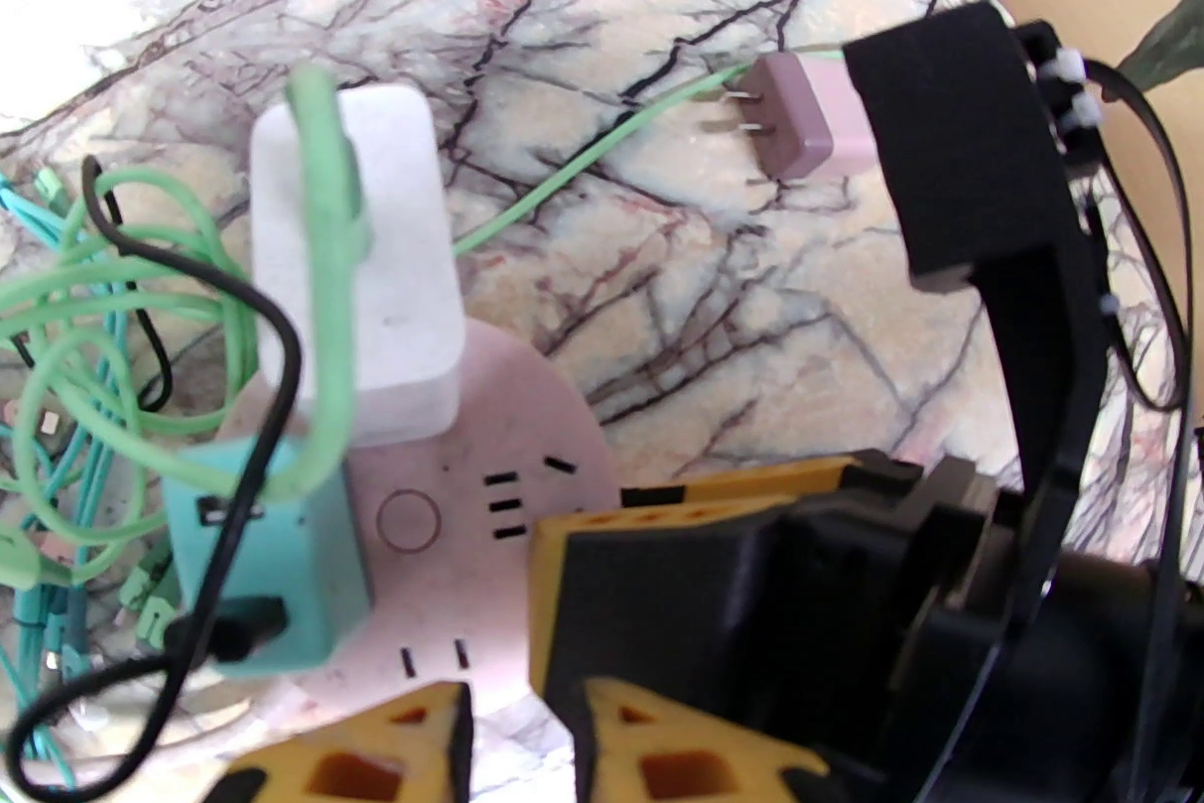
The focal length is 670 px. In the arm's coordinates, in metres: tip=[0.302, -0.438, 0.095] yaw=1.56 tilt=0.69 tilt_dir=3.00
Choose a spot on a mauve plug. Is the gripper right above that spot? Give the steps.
Mauve plug: at (788, 123)
Spot straight below the gripper: (470, 627)
Offset right in the image ≈ 0.099 m
Offset up in the image ≈ 0.146 m
Image right, in the arm's axes = (cos(yaw), sin(yaw)) = (cos(1.56), sin(1.56)) = (0.011, 1.000)
Image up, in the arm's axes = (-sin(yaw), cos(yaw)) = (-1.000, 0.011)
Move = offset right × image right + offset up × image up = 0.099 × (0.011, 1.000) + 0.146 × (-1.000, 0.011) = (-0.145, 0.101) m
Target = tip + move = (0.302, -0.438) + (-0.145, 0.101) = (0.157, -0.337) m
Distance to move = √((-0.145)² + 0.101²) = 0.177 m
Lined up (within 0.02 m)? 0.177 ≥ 0.02, so no
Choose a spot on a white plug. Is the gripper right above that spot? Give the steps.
White plug: at (397, 287)
Spot straight below the gripper: (470, 627)
Offset right in the image ≈ -0.016 m
Offset up in the image ≈ 0.062 m
Image right, in the arm's axes = (cos(yaw), sin(yaw)) = (cos(1.56), sin(1.56)) = (0.011, 1.000)
Image up, in the arm's axes = (-sin(yaw), cos(yaw)) = (-1.000, 0.011)
Move = offset right × image right + offset up × image up = -0.016 × (0.011, 1.000) + 0.062 × (-1.000, 0.011) = (-0.062, -0.015) m
Target = tip + move = (0.302, -0.438) + (-0.062, -0.015) = (0.240, -0.453) m
Distance to move = √((-0.062)² + (-0.015)²) = 0.064 m
Lined up (within 0.02 m)? 0.064 ≥ 0.02, so no
